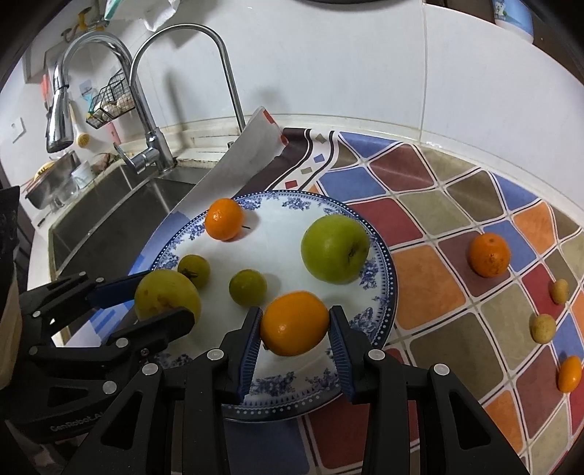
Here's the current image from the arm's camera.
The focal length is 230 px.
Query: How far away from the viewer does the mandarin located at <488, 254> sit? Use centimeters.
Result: about 13.7 centimeters
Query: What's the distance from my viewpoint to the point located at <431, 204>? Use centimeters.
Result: about 22.3 centimeters
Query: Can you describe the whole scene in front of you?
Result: You are at a kitchen counter covered in multicoloured diamond-shaped tiles, with a sink and a curved metal tap at the upper left. A plate with a blue patterned rim sits in the middle with green and orange fruits on or above it. A few more small fruits are scattered across the tiles on the right.
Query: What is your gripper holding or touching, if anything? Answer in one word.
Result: Orange
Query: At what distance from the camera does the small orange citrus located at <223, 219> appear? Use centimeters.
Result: about 19.7 centimeters
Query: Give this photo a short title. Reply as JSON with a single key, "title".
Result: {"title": "Sorting Fruit by the Kitchen Sink"}
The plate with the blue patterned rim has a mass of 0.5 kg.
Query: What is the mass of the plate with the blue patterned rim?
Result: 0.5 kg
